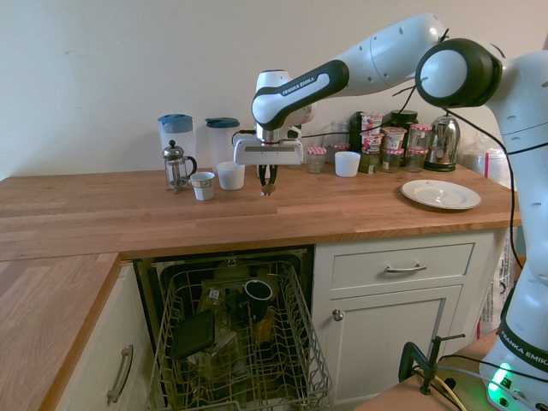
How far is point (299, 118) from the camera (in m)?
0.845
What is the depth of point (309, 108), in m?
0.854
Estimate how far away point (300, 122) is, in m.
0.862
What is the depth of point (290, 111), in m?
0.766
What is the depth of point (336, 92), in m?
0.706
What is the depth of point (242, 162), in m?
0.977
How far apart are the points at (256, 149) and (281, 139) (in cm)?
7.8
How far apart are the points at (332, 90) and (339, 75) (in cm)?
3.1
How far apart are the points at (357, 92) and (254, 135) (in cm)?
33.5
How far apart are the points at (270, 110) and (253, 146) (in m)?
0.199
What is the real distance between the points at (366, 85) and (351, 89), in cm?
2.9
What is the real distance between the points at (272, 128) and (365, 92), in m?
0.220
